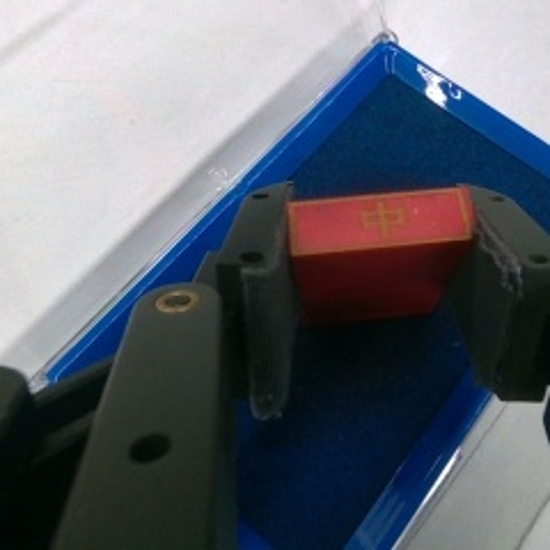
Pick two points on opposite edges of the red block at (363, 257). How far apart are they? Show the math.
Physical size ≈ 3.1 cm
Endpoints: (292, 264), (468, 248)
Size in pixels = sqrt((468 - 292)^2 + (264 - 248)^2) = 177 px
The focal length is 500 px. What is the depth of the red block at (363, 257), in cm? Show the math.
Distance = focal length * physical size / size in pixels = 500 * 3.1 / 177 = 8.8 cm
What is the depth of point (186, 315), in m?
0.071
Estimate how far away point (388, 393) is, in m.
0.115
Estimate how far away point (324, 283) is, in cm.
9.1
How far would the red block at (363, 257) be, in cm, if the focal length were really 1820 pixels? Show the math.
Distance = focal length * physical size / size in pixels = 1820 * 3.1 / 177 = 31.9 cm
